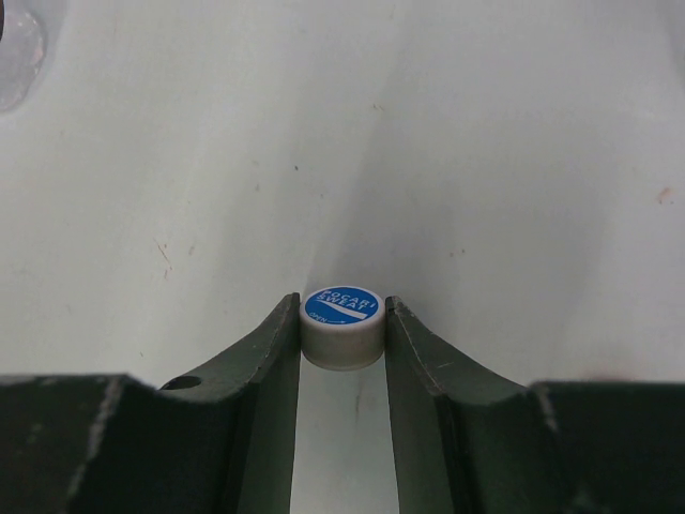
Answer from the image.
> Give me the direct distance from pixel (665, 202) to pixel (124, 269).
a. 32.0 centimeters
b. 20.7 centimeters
b. 20.7 centimeters
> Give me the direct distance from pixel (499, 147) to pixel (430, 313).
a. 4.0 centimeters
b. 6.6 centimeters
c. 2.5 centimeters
b. 6.6 centimeters
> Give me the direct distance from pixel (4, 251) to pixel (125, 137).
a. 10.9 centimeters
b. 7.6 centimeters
b. 7.6 centimeters
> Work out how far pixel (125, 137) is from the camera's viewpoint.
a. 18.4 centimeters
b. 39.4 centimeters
a. 18.4 centimeters
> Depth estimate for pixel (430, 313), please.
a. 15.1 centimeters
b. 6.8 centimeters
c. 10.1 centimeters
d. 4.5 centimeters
a. 15.1 centimeters
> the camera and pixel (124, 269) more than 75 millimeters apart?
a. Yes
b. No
a. Yes
